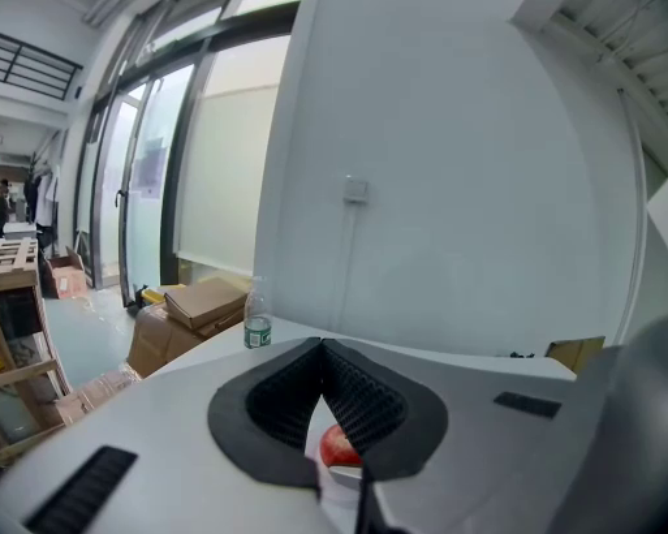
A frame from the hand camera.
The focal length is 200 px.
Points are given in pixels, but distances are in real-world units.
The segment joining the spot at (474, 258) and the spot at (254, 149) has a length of 1.245 meters.
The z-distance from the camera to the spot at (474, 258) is 0.653 meters.
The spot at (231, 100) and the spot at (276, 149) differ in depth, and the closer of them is the spot at (276, 149).
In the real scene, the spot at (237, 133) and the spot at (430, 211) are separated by 1.196 meters, point to point.
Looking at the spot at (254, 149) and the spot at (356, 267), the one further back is the spot at (254, 149).
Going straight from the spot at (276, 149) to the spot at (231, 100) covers 0.881 meters.
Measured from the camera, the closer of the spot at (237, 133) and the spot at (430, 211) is the spot at (430, 211).
